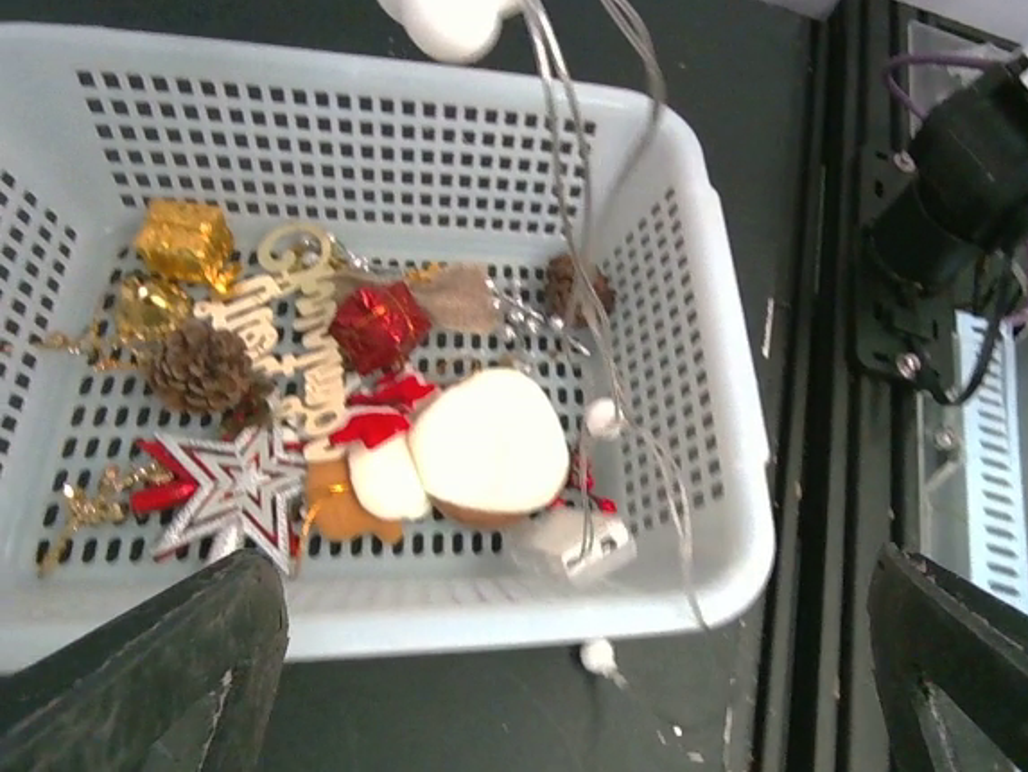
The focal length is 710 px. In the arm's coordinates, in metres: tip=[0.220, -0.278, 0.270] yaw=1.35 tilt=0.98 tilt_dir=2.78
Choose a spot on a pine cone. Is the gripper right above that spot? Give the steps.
Pine cone: at (201, 367)
Where the gripper would land: (464, 701)
Offset right in the picture ≈ -0.133 m
Offset up in the picture ≈ 0.129 m
Picture right, in the arm's axes = (cos(yaw), sin(yaw)) = (cos(1.35), sin(1.35)) = (0.219, 0.976)
Picture up, in the arm's axes = (-sin(yaw), cos(yaw)) = (-0.976, 0.219)
Move = offset right × picture right + offset up × picture up = -0.133 × (0.219, 0.976) + 0.129 × (-0.976, 0.219) = (-0.155, -0.102) m
Target = tip + move = (0.220, -0.278) + (-0.155, -0.102) = (0.065, -0.380) m
Length of the move = √((-0.155)² + (-0.102)²) = 0.186 m
Lined up (within 0.02 m)? 0.186 ≥ 0.02, so no
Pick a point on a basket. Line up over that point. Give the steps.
Basket: at (420, 162)
Where the gripper would land: (464, 701)
Offset right in the picture ≈ -0.051 m
Offset up in the picture ≈ 0.254 m
Picture right, in the arm's axes = (cos(yaw), sin(yaw)) = (cos(1.35), sin(1.35)) = (0.219, 0.976)
Picture up, in the arm's axes = (-sin(yaw), cos(yaw)) = (-0.976, 0.219)
Move = offset right × picture right + offset up × picture up = -0.051 × (0.219, 0.976) + 0.254 × (-0.976, 0.219) = (-0.259, 0.006) m
Target = tip + move = (0.220, -0.278) + (-0.259, 0.006) = (-0.039, -0.272) m
Length of the move = √((-0.259)² + 0.006²) = 0.259 m
Lined up already (within 0.02 m)? 0.259 ≥ 0.02, so no
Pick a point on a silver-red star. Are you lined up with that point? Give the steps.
Silver-red star: at (248, 476)
Where the gripper would land: (464, 701)
Offset right in the picture ≈ -0.110 m
Offset up in the picture ≈ 0.090 m
Picture right, in the arm's axes = (cos(yaw), sin(yaw)) = (cos(1.35), sin(1.35)) = (0.219, 0.976)
Picture up, in the arm's axes = (-sin(yaw), cos(yaw)) = (-0.976, 0.219)
Move = offset right × picture right + offset up × picture up = -0.110 × (0.219, 0.976) + 0.090 × (-0.976, 0.219) = (-0.112, -0.088) m
Target = tip + move = (0.220, -0.278) + (-0.112, -0.088) = (0.108, -0.366) m
Length of the move = √((-0.112)² + (-0.088)²) = 0.142 m
Lined up (within 0.02 m)? 0.142 ≥ 0.02, so no
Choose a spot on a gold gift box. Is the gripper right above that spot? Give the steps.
Gold gift box: at (185, 243)
Where the gripper would land: (464, 701)
Offset right in the picture ≈ -0.159 m
Offset up in the picture ≈ 0.198 m
Picture right, in the arm's axes = (cos(yaw), sin(yaw)) = (cos(1.35), sin(1.35)) = (0.219, 0.976)
Picture up, in the arm's axes = (-sin(yaw), cos(yaw)) = (-0.976, 0.219)
Move = offset right × picture right + offset up × picture up = -0.159 × (0.219, 0.976) + 0.198 × (-0.976, 0.219) = (-0.228, -0.112) m
Target = tip + move = (0.220, -0.278) + (-0.228, -0.112) = (-0.008, -0.390) m
Length of the move = √((-0.228)² + (-0.112)²) = 0.254 m
Lined up (within 0.02 m)? 0.254 ≥ 0.02, so no
